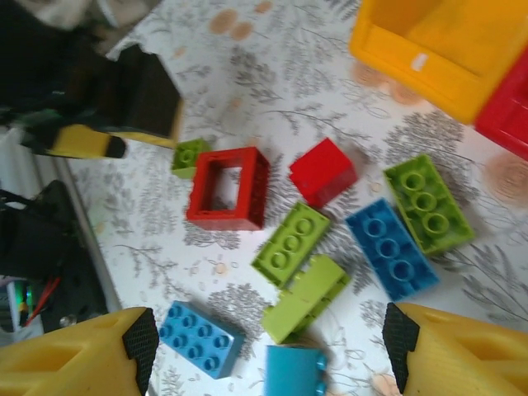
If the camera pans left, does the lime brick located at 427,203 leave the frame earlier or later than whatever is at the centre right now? earlier
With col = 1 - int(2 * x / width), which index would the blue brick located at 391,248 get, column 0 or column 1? column 0
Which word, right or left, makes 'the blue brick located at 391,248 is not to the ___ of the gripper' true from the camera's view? left
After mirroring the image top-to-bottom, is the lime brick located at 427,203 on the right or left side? right
